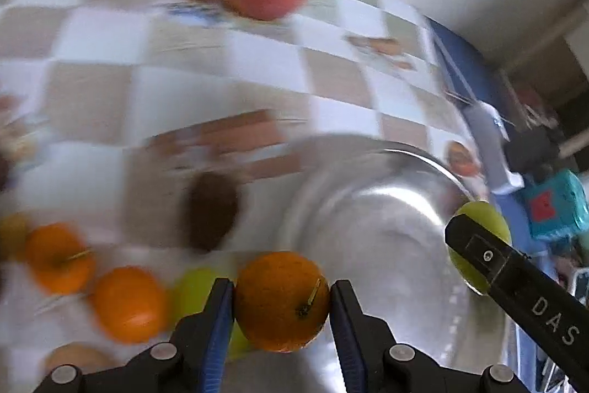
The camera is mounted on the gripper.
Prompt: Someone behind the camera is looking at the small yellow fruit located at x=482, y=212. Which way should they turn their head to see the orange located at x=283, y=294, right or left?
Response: left

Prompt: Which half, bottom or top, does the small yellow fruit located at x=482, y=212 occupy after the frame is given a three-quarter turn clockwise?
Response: top

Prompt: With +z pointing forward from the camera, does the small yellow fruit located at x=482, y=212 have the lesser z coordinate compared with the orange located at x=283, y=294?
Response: no

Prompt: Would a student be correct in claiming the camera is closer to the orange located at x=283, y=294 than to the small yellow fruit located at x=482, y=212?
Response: yes

